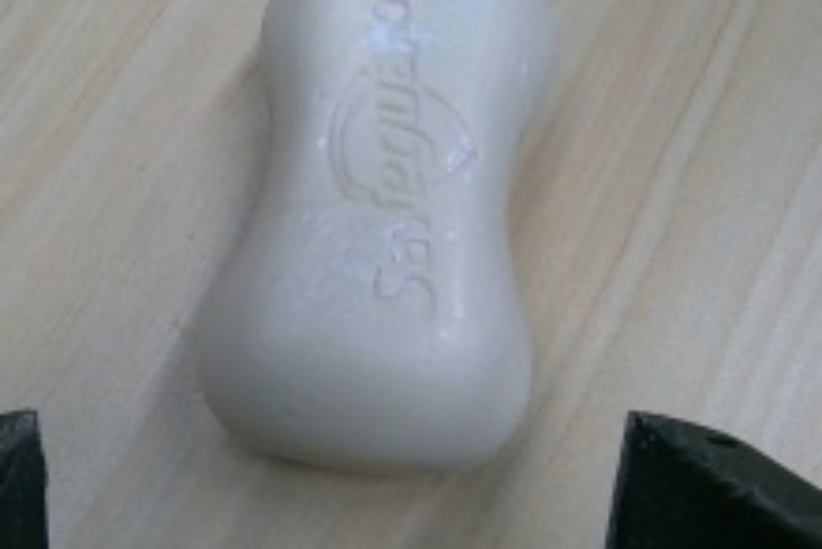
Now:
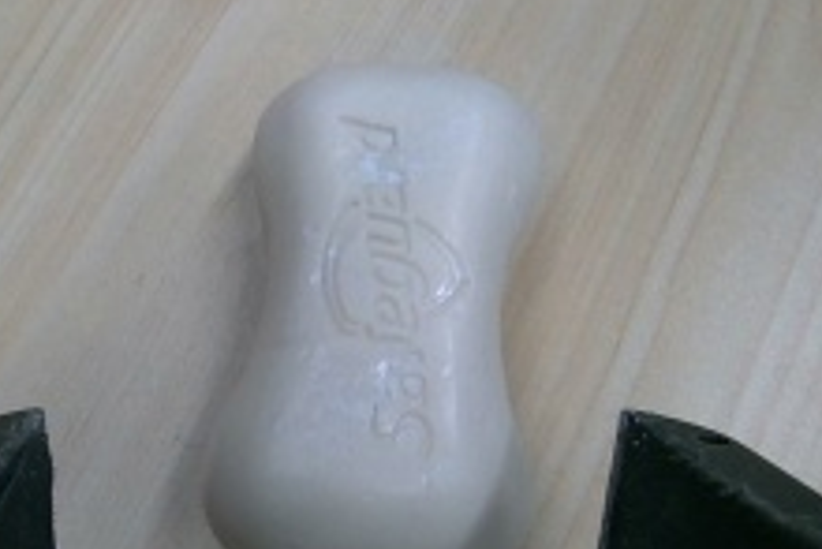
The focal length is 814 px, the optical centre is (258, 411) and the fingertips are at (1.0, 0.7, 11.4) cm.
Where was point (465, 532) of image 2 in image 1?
[466, 398]
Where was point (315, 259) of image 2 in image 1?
[322, 126]
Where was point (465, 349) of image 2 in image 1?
[471, 218]
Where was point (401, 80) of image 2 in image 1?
out of view
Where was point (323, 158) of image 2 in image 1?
[333, 28]
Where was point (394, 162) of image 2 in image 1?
[406, 33]
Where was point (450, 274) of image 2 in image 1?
[459, 144]
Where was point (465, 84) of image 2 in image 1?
out of view
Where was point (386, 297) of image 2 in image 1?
[393, 164]
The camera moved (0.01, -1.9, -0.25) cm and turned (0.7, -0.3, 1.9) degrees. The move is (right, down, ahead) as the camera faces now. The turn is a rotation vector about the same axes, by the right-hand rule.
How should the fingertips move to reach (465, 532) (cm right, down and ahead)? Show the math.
Match in image 1: (466, 398)
Lens distortion: small
Corrected for the turn = (466, 398) rotated by (-0.7, 0.3, -1.9) degrees = (470, 401)
Shift in y = 401 − 532 = -131 px
Pixels from centre = 401 − 411 = -10 px
Depth = (focal length × move down − pixels from centre × move ahead) / shift = (814 × (-1.9) − (-10) × (-0.25)) / (-131) = (-1546.6 − 2.5) / (-131) = -1549.1 / (-131) = 11.8 cm
Right of the camera = (x − centre x) × depth / focal length = (465 − 258) × 11.8 / 814 = 3.0 cm
Down from the camera = (y − centre y) × depth / focal length = (532 − 411) × 11.8 / 814 = 1.8 cm
Offset = (right, down, depth) − fingertips = (3.0, 1.8, 11.8) − (1.0, 0.7, 11.4) = (2.0, 1.1, 0.4) cm
Would closing now pinch that exact spot? maybe
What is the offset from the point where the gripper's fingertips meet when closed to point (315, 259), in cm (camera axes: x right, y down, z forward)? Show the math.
Match in image 1: (322, 126)
Lens distortion: small
Corrected for the turn = (322, 126) rotated by (-0.7, 0.3, -1.9) degrees = (317, 135)
Shift in y = 135 − 259 = -124 px
Pixels from centre = 135 − 411 = -276 px
Depth = (focal length × move down − pixels from centre × move ahead) / shift = (814 × (-1.9) − (-276) × (-0.25)) / (-124) = (-1546.6 − 69) / (-124) = -1615.6 / (-124) = 13.0 cm
Right of the camera = (x − centre x) × depth / focal length = (315 − 258) × 13.0 / 814 = 0.9 cm
Down from the camera = (y − centre y) × depth / focal length = (259 − 411) × 13.0 / 814 = -2.4 cm
Offset = (right, down, depth) − fingertips = (0.9, -2.4, 13.0) − (1.0, 0.7, 11.4) = (-0.1, -3.1, 1.6) cm
Would closing now pinch that exact spot? no
